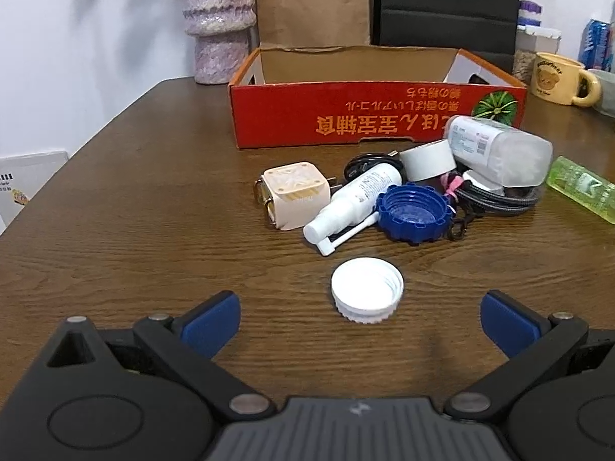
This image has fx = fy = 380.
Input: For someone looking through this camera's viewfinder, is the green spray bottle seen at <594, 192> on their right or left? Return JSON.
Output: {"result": "right"}
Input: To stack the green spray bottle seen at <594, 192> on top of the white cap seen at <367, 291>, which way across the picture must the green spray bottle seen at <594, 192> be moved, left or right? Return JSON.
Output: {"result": "left"}
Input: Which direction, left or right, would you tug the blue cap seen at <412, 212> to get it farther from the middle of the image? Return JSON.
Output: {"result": "right"}
